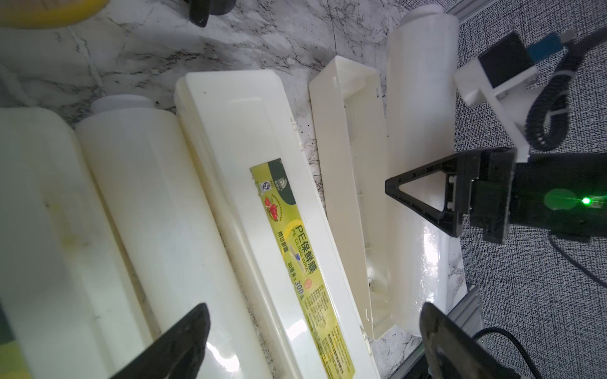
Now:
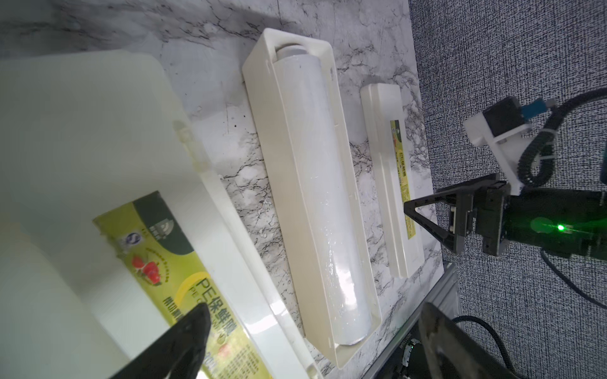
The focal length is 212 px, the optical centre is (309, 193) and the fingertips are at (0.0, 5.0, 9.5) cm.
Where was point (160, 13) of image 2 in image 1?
[261, 49]
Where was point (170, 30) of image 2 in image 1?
[266, 61]
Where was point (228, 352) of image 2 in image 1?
[310, 286]
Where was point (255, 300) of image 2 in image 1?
[329, 255]
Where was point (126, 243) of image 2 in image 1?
[262, 188]
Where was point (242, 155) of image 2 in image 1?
[306, 154]
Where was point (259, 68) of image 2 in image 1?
[326, 85]
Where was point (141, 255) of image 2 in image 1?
[269, 198]
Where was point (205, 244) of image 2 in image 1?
[302, 201]
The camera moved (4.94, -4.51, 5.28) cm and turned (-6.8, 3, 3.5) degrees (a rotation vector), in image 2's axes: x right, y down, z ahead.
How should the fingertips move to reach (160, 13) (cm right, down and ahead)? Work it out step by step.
In image 1: (261, 49)
Lens distortion: small
Without the rotation = (261, 49) rotated by (6.8, -3, -3.5) degrees = (233, 10)
Parallax in x = 233 - 160 = 73 px
Pixels from centre = 233 - 309 = -76 px
Depth = (focal length * move right - pixels from centre * move ahead) / parallax = (212 * 4.94 - (-76) * 5.28) / 73 = (1047.28 - (-401.28)) / 73 = 1448.56 / 73 = 19.8 cm
Right of the camera ~ -14.0 cm
Down from the camera ~ -15.8 cm
Offset = (right, down, depth) - fingertips = (-14.0, -15.8, 19.8) - (0.0, 5.0, 9.5) = (-14.0, -20.8, 10.3) cm
Would the fingertips close on that exact spot? no
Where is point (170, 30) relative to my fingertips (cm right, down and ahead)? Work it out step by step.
In image 1: (266, 61)
Lens distortion: small
Without the rotation = (266, 61) rotated by (6.8, -3, -3.5) degrees = (240, 25)
Parallax in x = 240 - 170 = 70 px
Pixels from centre = 240 - 309 = -69 px
Depth = (focal length * move right - pixels from centre * move ahead) / parallax = (212 * 4.94 - (-69) * 5.28) / 70 = (1047.28 - (-364.32)) / 70 = 1411.6 / 70 = 20.2 cm
Right of the camera ~ -13.4 cm
Down from the camera ~ -14.6 cm
Offset = (right, down, depth) - fingertips = (-13.4, -14.6, 20.2) - (0.0, 5.0, 9.5) = (-13.4, -19.6, 10.7) cm
Would the fingertips close on that exact spot? no
